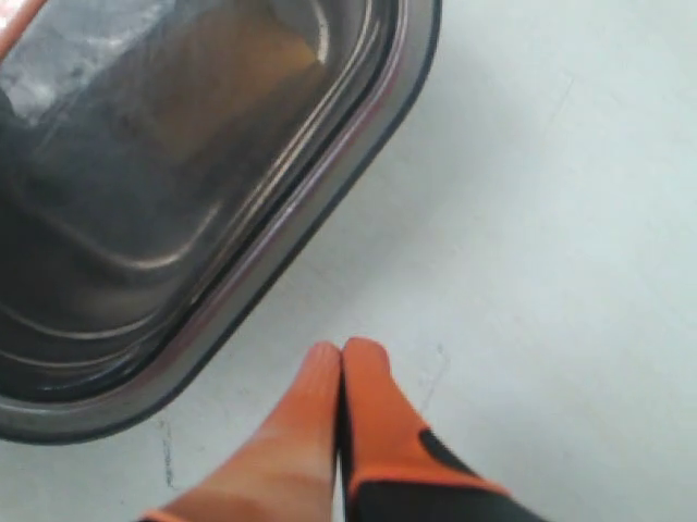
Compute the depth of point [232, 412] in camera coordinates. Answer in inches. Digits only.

8.2

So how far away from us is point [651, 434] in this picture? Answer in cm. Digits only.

22.1

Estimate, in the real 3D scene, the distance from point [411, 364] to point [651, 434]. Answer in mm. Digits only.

104

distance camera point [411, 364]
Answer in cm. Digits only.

21.2

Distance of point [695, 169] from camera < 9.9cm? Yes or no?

no

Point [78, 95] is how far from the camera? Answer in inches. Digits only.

7.2

